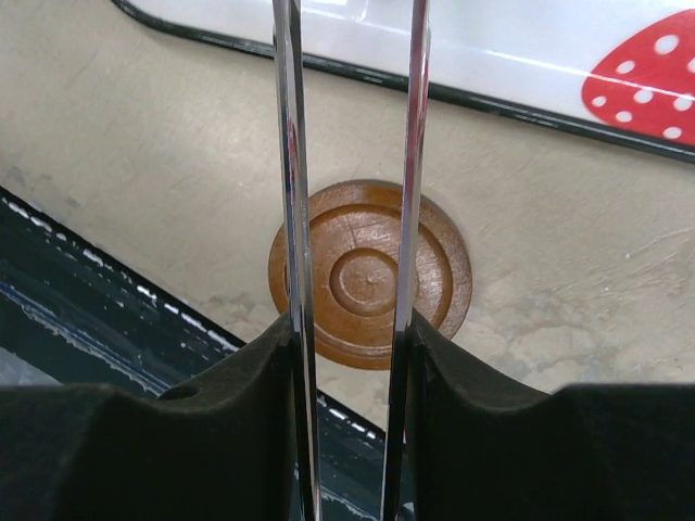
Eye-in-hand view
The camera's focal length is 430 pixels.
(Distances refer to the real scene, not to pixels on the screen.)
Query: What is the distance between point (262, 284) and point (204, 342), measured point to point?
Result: approx. 0.060 m
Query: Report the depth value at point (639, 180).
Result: approx. 0.197 m
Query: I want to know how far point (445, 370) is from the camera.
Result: approx. 0.086 m
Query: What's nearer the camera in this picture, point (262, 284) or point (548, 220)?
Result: point (548, 220)
